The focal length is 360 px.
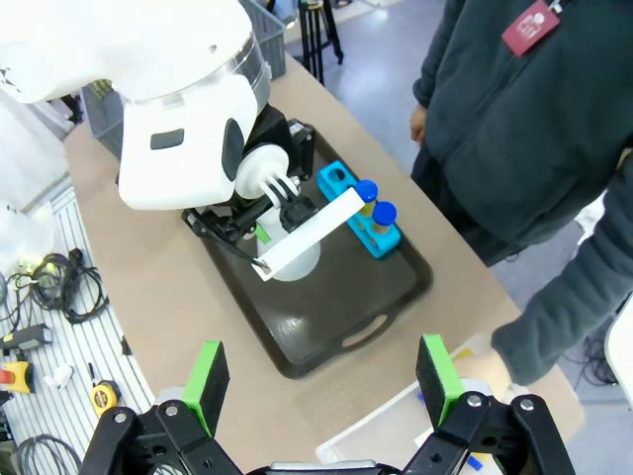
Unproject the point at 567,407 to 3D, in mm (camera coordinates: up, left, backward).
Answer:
(-286, -436, -472)

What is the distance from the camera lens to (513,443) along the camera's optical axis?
83mm

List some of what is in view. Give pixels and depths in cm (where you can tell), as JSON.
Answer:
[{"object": "rack", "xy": [358, 223]}, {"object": "tray", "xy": [326, 328], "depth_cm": 55.6}]

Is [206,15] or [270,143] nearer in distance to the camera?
[206,15]

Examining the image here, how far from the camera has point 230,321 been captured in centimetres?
57.3

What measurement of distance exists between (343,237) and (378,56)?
5.857 feet

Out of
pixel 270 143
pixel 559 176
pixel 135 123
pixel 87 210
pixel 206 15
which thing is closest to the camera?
pixel 206 15

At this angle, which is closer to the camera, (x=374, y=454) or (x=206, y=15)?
(x=206, y=15)

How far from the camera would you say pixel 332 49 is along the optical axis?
1990 millimetres

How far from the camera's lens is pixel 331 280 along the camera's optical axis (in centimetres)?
58.1

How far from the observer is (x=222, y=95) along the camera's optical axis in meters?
0.176

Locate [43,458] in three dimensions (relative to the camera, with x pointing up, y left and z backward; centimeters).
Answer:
(-55.0, 70.1, -59.6)

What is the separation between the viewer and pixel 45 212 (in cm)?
82.2

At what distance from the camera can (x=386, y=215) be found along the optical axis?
49.1cm

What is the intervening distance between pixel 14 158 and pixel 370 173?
1.879 metres

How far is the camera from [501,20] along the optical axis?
362mm

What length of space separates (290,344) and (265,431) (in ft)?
0.485

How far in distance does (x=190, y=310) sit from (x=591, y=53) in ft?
2.247
